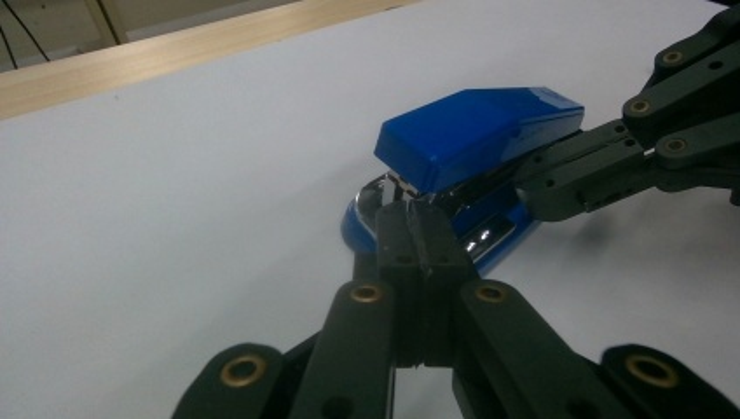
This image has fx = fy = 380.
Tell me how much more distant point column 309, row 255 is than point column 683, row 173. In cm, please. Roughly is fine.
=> Taking point column 683, row 173 as the reference, point column 309, row 255 is farther away by 4 cm.
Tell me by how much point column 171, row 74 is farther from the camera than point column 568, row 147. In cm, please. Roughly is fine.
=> Compared with point column 568, row 147, point column 171, row 74 is farther from the lens by 10 cm.
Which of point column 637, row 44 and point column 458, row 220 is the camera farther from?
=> In terms of distance to the camera, between point column 637, row 44 and point column 458, row 220 the larger belongs to point column 637, row 44.
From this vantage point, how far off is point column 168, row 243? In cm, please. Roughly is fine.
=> Judging by eye, point column 168, row 243 is 15 cm from the camera.
